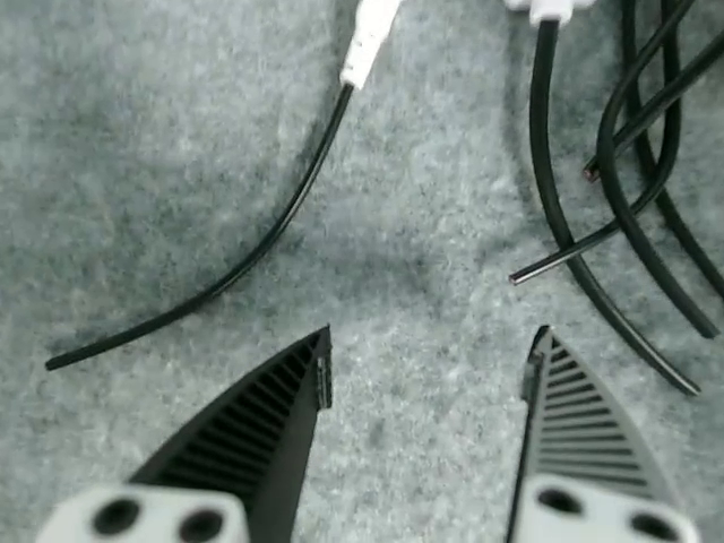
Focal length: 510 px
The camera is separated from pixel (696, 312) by 15.0 cm.
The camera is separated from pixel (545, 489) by 7.5 cm.
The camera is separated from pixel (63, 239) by 15.7 cm.
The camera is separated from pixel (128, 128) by 15.8 cm.
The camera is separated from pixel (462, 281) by 15.4 cm.
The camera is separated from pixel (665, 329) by 15.4 cm.
